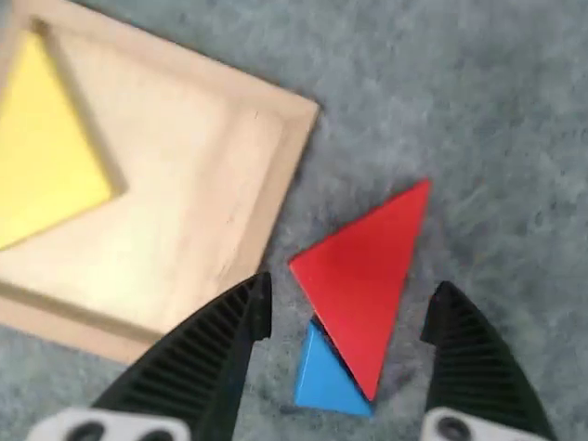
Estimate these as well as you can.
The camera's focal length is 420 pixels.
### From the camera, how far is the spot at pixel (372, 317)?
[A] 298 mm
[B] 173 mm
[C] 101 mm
[B]

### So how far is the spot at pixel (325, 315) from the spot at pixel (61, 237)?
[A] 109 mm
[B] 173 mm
[A]

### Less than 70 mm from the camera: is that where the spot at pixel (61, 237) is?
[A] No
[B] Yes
[A]

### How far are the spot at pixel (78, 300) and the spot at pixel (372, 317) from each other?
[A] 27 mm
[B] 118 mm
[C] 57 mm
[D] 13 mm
[B]

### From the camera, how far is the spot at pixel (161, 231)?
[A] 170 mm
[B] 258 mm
[A]

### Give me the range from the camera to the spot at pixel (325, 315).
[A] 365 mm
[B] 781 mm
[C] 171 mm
[C]

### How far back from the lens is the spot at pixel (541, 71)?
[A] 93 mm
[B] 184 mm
[B]

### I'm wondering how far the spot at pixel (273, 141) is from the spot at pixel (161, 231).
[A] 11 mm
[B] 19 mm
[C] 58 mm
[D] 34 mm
[C]

